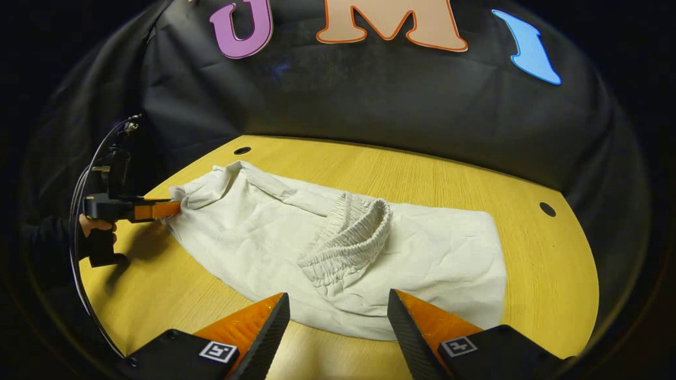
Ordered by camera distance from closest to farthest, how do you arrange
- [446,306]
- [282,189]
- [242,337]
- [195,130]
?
[242,337] → [446,306] → [282,189] → [195,130]

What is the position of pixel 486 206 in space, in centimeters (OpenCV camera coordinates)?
(30.0, 3.0, 34.8)

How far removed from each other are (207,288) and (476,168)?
0.66 meters

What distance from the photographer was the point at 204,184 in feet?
1.40

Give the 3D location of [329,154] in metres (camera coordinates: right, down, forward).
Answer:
(-0.023, -0.110, 0.563)

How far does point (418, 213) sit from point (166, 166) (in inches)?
43.06

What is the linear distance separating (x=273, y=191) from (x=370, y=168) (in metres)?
0.23

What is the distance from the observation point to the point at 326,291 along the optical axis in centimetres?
19.2

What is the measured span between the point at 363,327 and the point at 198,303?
0.21 m

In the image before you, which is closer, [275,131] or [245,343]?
[245,343]

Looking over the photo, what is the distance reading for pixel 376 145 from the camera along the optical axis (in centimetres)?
58.5

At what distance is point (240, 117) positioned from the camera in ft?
2.14

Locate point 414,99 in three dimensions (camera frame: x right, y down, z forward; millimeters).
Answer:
(179, -247, 439)

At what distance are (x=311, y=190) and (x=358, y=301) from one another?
0.26m

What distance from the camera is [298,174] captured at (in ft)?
1.56

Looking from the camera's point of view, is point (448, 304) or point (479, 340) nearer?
point (479, 340)

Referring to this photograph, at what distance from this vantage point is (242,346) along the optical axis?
0.218 feet

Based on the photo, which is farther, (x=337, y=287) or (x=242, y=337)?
(x=337, y=287)

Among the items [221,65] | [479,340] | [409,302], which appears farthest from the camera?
[221,65]

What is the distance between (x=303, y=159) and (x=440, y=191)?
13.53 inches

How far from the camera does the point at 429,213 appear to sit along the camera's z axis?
28.5 cm

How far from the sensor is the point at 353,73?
453mm

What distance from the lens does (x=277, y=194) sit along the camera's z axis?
0.38 meters
